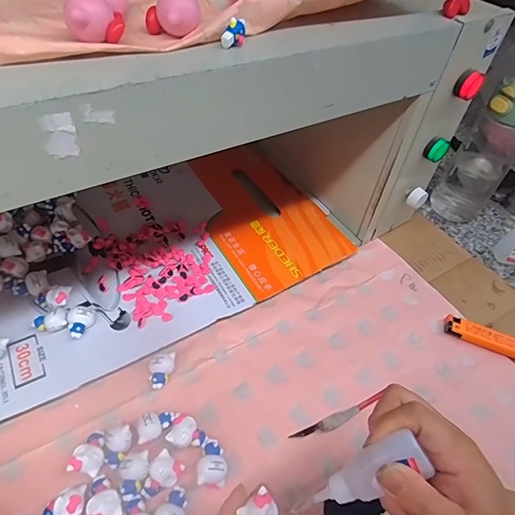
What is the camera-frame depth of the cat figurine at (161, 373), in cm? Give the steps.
Edge pixels: (160, 353), (160, 388)
True size across the view ≈ 3.5 cm
Size in the image = 388 - 353 = 35 px
Focal length ≈ 390 px
Distance = focal length × true size / size in the image = 390 × 3.5 / 35 = 39.0 cm
